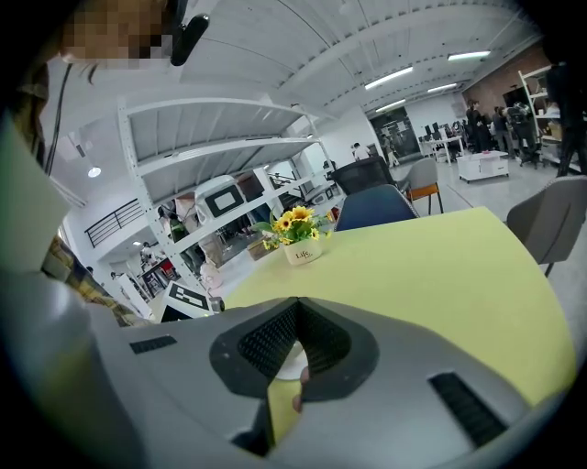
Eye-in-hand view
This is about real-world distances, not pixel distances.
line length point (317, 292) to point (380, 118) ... 6.61 m
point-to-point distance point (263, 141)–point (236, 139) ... 0.75 m
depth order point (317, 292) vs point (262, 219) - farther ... point (262, 219)
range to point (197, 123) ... 0.83 m
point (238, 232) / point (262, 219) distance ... 2.67 m
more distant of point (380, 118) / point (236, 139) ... point (380, 118)
